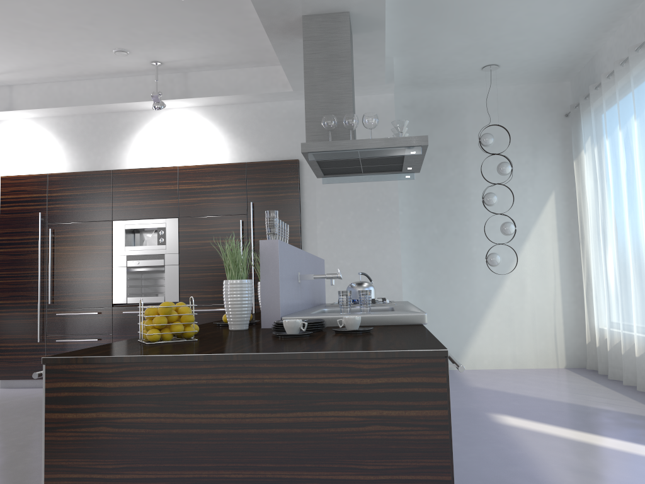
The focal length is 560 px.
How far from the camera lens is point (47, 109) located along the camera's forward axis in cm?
645

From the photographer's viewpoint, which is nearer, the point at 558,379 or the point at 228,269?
the point at 228,269

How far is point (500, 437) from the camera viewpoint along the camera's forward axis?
12.4 feet

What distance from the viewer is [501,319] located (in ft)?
22.3

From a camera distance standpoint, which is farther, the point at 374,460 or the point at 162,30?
the point at 162,30

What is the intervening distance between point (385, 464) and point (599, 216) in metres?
5.33

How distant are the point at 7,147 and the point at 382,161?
4.88 metres

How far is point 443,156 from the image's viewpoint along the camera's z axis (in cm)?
703

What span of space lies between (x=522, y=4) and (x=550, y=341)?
12.7 feet

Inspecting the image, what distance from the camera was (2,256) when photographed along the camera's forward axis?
21.6 feet

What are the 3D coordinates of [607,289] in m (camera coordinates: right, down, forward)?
(2.95, 0.49, 5.77)

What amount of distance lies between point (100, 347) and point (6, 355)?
5345 millimetres

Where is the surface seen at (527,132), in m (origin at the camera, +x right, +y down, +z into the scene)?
(2.55, -1.36, 6.94)

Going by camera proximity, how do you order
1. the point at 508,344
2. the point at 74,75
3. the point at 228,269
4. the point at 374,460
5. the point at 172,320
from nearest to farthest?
the point at 374,460, the point at 172,320, the point at 228,269, the point at 74,75, the point at 508,344

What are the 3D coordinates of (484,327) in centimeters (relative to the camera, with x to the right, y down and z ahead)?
(198, 104, 682)

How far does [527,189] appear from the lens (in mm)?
6889

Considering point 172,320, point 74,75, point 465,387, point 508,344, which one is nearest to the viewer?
point 172,320

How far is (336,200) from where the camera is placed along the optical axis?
6265 millimetres

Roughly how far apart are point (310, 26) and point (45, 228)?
4.12 metres

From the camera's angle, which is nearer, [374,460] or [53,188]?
[374,460]

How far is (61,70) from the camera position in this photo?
611 cm

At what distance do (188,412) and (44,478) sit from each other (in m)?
0.51

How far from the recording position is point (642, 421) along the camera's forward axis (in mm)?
4075
